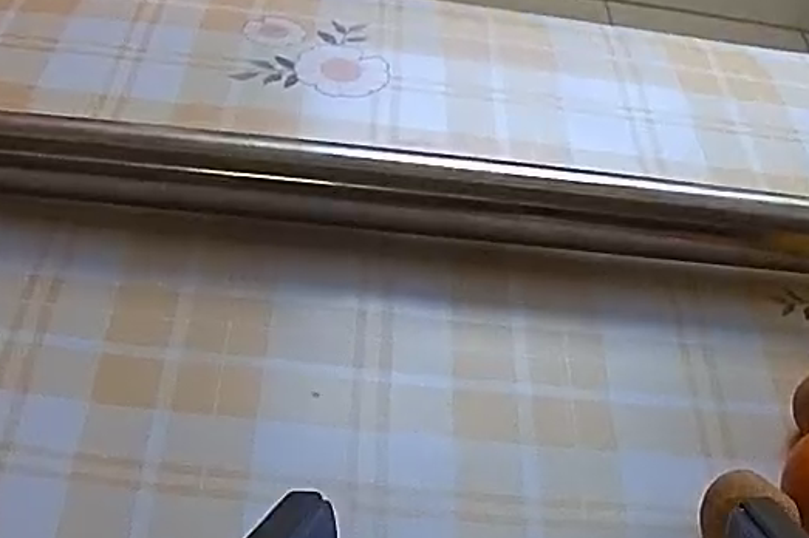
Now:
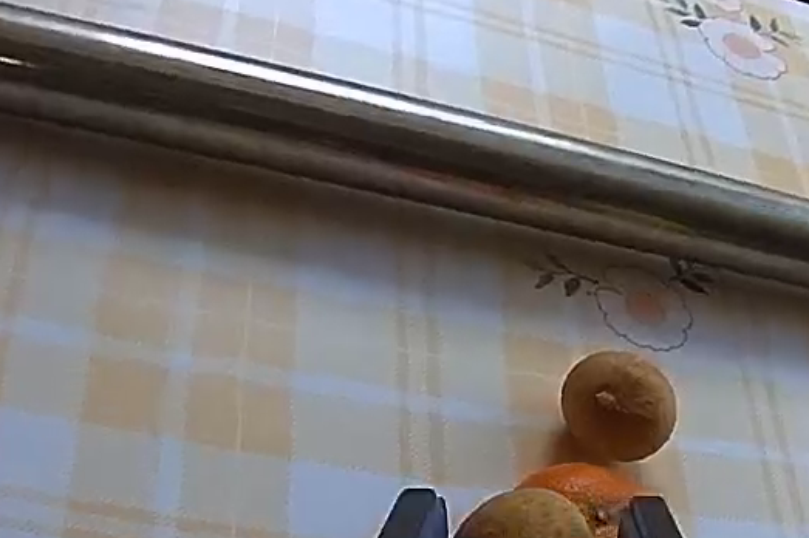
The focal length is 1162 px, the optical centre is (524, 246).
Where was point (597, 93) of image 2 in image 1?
[802, 168]
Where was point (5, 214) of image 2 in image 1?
[365, 300]
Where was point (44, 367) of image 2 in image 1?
[419, 404]
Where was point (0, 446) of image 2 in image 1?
[396, 460]
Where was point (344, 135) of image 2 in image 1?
[618, 213]
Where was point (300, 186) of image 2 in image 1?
[587, 260]
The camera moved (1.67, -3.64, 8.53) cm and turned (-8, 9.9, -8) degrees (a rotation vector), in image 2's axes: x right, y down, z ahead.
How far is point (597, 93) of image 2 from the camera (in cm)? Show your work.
In image 1: (802, 168)
Lens distortion: small
Without the rotation = (802, 168) rotated by (8, -9.9, 8) degrees = (619, 32)
Parallax in y = 32 - 93 = -61 px
Pixels from centre = 32 - 246 = -214 px
Depth = (focal length * move down - pixels from centre * move ahead) / parallax = (1162 * (-3.64) - (-214) * 8.53) / (-61) = (-4229.68 - (-1825.42)) / (-61) = -2404.26 / (-61) = 39.4 cm
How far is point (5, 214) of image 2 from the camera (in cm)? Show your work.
In image 1: (365, 300)
Lens distortion: too large to triangulate
Depth ≈ 26.5 cm
